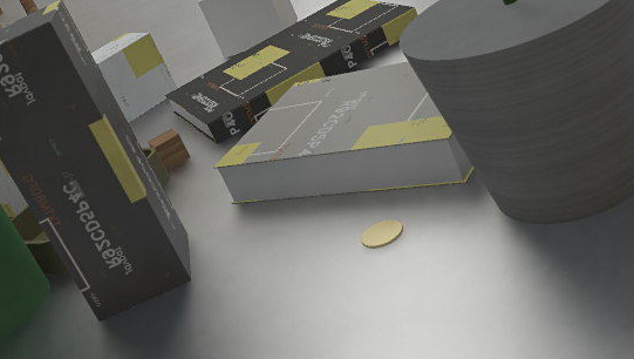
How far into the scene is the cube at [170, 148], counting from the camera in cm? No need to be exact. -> 76cm
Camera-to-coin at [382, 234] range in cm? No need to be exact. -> 52cm
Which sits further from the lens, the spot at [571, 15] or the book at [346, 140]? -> the book at [346, 140]
